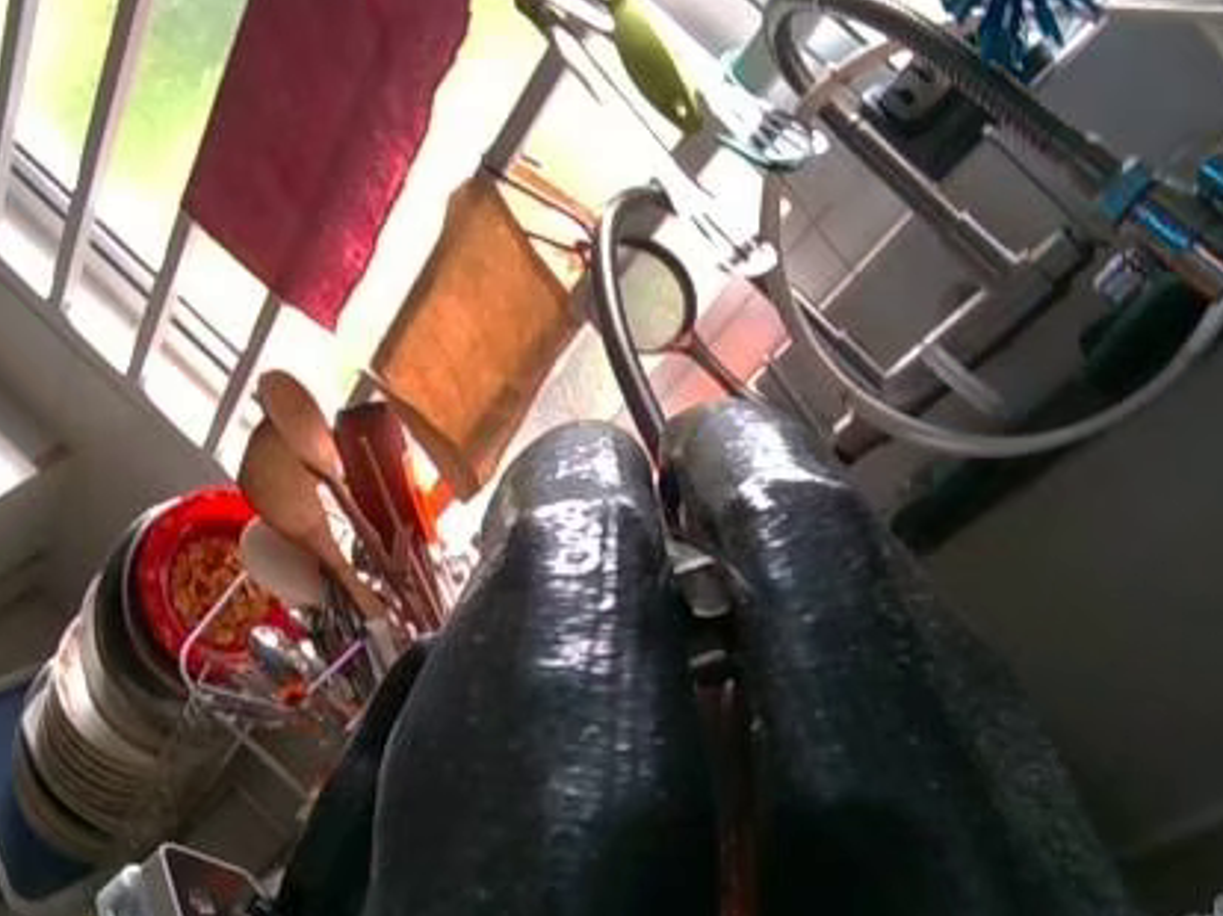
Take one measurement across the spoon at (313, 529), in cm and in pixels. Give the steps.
Physical span: about 15.3 cm
Opposite edges: (249, 448), (379, 612)
Apparent span = sqrt((379 - 249)^2 + (612 - 448)^2) = 209 px
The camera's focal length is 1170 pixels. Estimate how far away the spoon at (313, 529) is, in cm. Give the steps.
Depth = focal length * physical span / apparent span = 1170 * 15.3 / 209 = 85.7 cm
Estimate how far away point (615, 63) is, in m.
0.632
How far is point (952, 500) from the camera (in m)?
0.607
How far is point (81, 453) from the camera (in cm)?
110.4
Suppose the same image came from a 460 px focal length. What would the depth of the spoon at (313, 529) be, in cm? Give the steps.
Depth = focal length * physical span / apparent span = 460 * 15.3 / 209 = 33.7 cm
